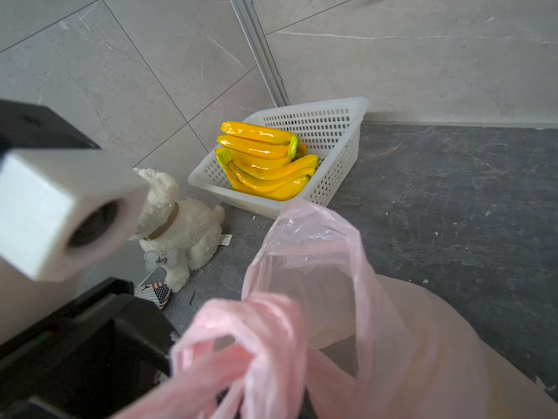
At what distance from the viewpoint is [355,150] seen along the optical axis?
0.45 meters

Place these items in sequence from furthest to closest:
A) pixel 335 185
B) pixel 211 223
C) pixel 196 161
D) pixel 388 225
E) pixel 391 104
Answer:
pixel 196 161 > pixel 391 104 > pixel 211 223 > pixel 335 185 > pixel 388 225

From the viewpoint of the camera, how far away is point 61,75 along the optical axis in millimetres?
432

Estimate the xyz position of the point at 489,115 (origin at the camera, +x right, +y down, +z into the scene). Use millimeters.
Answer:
(368, -153, 409)

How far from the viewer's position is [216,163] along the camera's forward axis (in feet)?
1.88

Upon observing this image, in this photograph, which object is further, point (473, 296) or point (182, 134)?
point (182, 134)

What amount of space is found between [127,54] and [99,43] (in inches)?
1.82

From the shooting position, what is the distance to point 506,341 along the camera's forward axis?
0.22 metres

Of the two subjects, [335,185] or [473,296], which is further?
[335,185]

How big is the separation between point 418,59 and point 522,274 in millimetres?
367

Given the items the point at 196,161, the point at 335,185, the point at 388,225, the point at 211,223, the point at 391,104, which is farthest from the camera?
the point at 196,161

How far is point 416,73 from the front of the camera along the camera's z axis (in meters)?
0.45

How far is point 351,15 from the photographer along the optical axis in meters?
0.46

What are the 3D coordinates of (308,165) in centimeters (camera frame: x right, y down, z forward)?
(5.4, -7.7, 43.8)

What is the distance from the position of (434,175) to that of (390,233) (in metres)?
0.12

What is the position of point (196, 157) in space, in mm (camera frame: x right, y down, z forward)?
(-221, -128, 626)

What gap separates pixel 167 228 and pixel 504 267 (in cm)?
47.8

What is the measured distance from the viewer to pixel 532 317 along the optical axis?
0.22 meters

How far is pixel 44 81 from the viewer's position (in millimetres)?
419

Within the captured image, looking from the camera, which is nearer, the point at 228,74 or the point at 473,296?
the point at 473,296

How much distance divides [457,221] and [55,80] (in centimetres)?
69.9

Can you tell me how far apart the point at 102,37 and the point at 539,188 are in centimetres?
74.6

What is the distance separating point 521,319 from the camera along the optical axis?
0.742 feet
